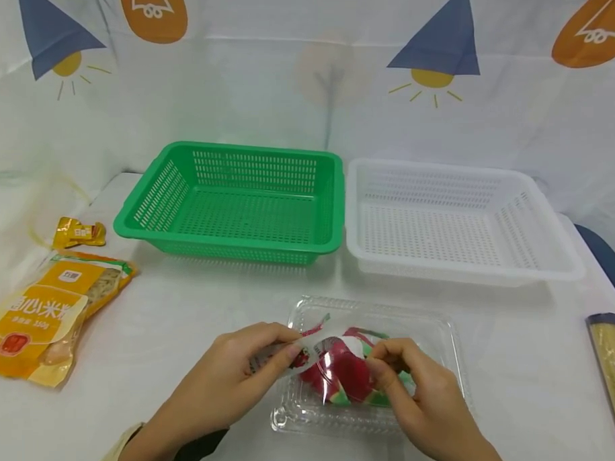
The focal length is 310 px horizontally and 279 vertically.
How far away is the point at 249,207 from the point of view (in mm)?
640

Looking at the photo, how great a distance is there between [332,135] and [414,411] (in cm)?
49.7

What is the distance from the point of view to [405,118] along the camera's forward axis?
542mm

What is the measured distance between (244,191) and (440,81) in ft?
1.370

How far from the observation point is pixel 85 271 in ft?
1.577

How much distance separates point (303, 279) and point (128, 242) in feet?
1.104

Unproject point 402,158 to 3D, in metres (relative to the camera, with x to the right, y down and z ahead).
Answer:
(0.184, -0.154, 0.601)

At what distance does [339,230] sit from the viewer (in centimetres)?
48.1

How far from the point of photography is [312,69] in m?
0.496

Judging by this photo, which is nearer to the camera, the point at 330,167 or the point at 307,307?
the point at 307,307

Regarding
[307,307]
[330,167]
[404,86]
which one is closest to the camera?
[307,307]

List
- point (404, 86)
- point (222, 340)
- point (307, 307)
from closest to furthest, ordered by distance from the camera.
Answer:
1. point (222, 340)
2. point (307, 307)
3. point (404, 86)

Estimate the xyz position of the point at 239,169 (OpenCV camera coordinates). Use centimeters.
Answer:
(-14.4, -14.3, 64.5)

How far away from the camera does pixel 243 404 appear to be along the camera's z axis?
23.5 centimetres

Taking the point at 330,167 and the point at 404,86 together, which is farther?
the point at 330,167

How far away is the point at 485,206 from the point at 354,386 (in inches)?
19.55

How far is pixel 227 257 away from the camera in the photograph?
1.815 ft

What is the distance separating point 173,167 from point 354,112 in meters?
0.361

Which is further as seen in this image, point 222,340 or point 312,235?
point 312,235

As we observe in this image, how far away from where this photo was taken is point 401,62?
476 millimetres

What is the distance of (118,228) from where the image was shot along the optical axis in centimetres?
45.9

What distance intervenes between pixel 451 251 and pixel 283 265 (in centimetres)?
31.6

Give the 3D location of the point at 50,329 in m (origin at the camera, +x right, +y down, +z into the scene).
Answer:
(-0.354, 0.153, 0.417)
